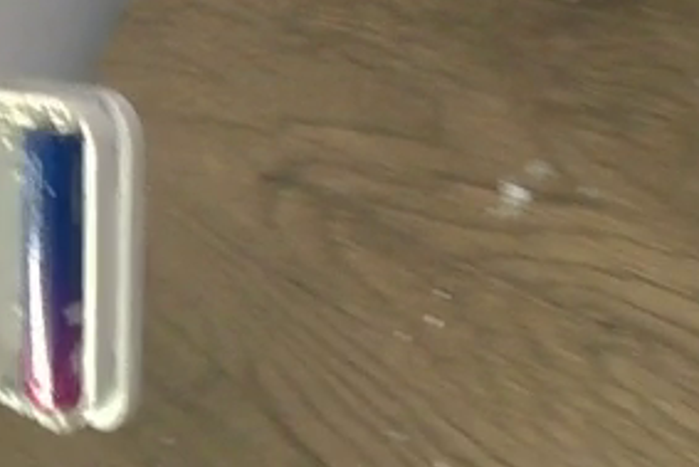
i need the depth for the purple-blue battery located at [53, 154] 139 mm
How long is the purple-blue battery located at [53, 154] in reality? 42 mm
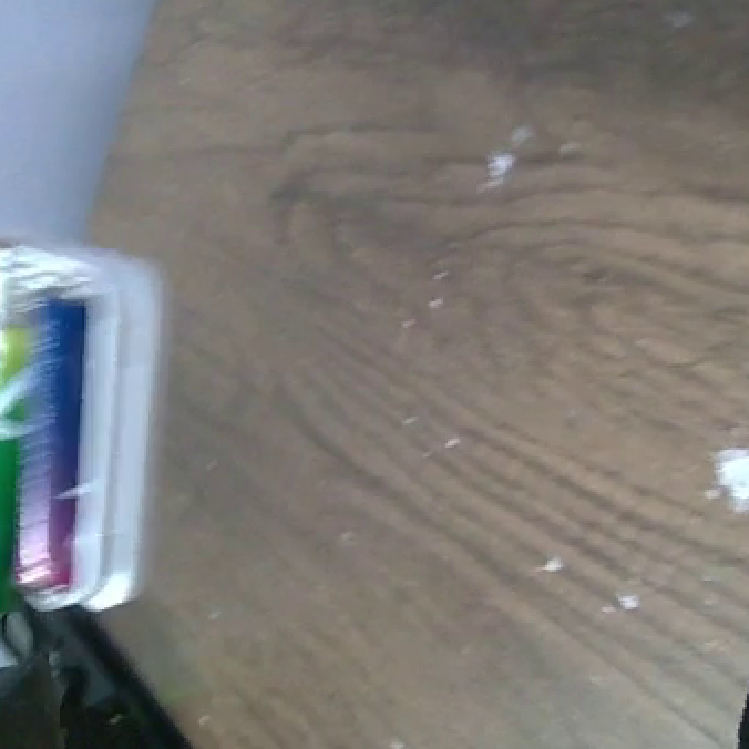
i need the depth for the purple-blue battery located at [56, 320] 118 mm
